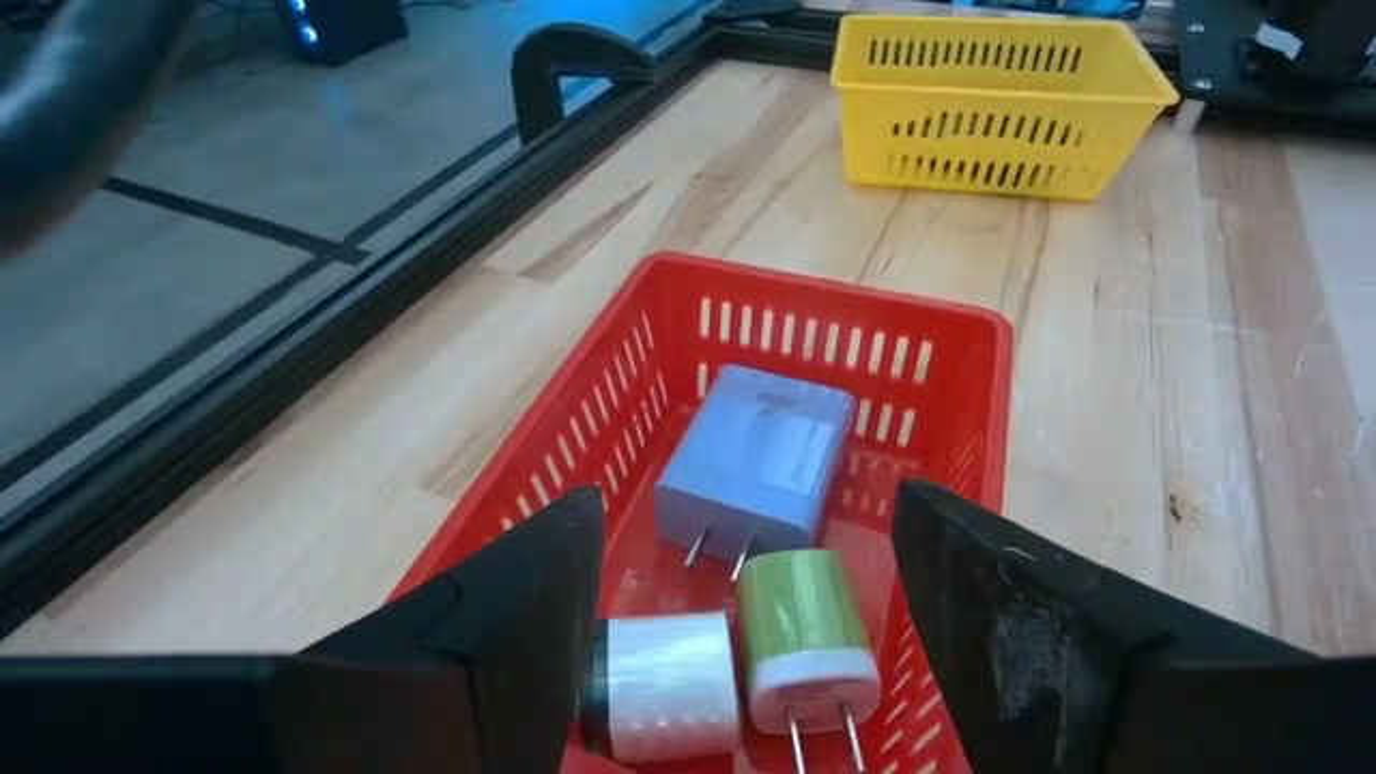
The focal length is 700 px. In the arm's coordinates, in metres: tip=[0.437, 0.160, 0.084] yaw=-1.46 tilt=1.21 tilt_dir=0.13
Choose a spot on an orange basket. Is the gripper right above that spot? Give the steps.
Orange basket: at (914, 353)
Where the gripper would land: (753, 709)
Offset right in the picture ≈ 0.055 m
Offset up in the picture ≈ 0.098 m
Picture right, in the arm's axes = (cos(yaw), sin(yaw)) = (cos(-1.46), sin(-1.46)) = (0.111, -0.994)
Picture up, in the arm's axes = (-sin(yaw), cos(yaw)) = (0.994, 0.111)
Move = offset right × picture right + offset up × picture up = 0.055 × (0.111, -0.994) + 0.098 × (0.994, 0.111) = (0.104, -0.044) m
Target = tip + move = (0.437, 0.160) + (0.104, -0.044) = (0.541, 0.116) m
Distance to move = √(0.104² + (-0.044)²) = 0.113 m
Lined up (within 0.02 m)? 0.113 ≥ 0.02, so no
